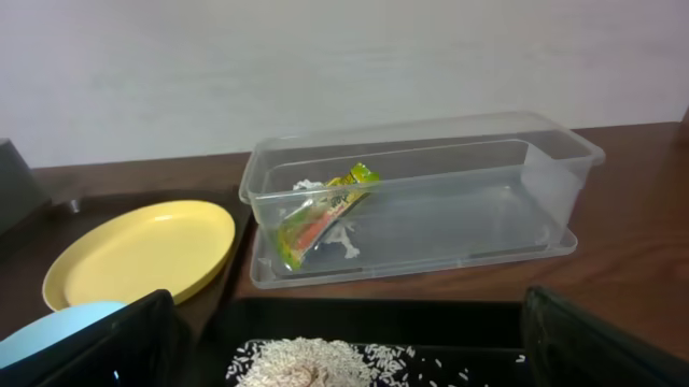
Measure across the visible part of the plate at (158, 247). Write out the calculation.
Actual span ≈ 18.3 cm
Edge pixels: (57, 259), (228, 248)
Apparent span = √((228 − 57)² + (259 − 248)²) = 171 px
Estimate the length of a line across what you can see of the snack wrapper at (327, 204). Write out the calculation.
Actual span ≈ 12.9 cm
Edge pixels: (280, 255), (363, 166)
Apparent span = √((363 − 280)² + (255 − 166)²) = 122 px
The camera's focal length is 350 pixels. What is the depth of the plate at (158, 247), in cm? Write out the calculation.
Depth = focal length × actual span ÷ apparent span = 350 × 18.3 ÷ 171 = 37.5 cm
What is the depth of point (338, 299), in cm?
26.6
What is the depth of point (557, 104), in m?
0.573
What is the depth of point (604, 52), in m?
0.531
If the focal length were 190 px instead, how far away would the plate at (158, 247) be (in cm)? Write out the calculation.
Depth = focal length × actual span ÷ apparent span = 190 × 18.3 ÷ 171 = 20.3 cm
